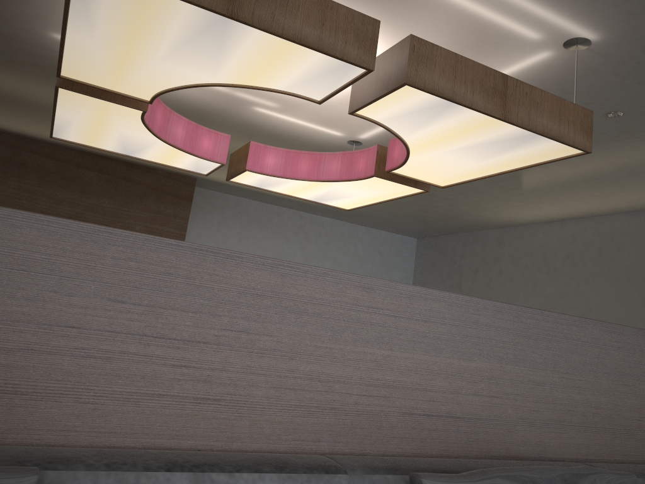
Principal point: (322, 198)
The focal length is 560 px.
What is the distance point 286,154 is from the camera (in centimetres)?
412

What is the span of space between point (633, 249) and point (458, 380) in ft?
17.4

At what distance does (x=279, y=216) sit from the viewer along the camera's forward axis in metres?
8.15

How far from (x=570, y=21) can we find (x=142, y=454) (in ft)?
8.85

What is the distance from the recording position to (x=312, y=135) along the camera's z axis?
491cm

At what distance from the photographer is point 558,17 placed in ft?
8.96

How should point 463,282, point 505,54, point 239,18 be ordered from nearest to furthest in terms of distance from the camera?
point 239,18
point 505,54
point 463,282

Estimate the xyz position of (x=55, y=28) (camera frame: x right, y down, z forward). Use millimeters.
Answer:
(-1713, -1092, 3576)

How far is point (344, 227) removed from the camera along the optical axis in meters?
8.62

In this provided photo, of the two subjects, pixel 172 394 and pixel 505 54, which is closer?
pixel 172 394

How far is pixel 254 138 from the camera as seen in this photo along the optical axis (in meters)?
5.24

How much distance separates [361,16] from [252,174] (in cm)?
210

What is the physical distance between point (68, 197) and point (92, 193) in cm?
25

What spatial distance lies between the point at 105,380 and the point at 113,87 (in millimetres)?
2116

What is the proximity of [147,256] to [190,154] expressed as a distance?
9.21ft

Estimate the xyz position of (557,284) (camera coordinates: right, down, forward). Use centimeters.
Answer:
(276, 101, 654)

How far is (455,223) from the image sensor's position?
25.1 ft

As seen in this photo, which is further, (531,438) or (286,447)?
(531,438)

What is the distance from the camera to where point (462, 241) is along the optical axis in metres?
8.20

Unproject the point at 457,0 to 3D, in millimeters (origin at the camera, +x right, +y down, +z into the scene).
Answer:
(658, -960, 2712)

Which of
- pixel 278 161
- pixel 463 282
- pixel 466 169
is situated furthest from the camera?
pixel 463 282

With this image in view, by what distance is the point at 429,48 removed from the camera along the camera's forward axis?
93.5 inches

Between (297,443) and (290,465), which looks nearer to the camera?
(290,465)
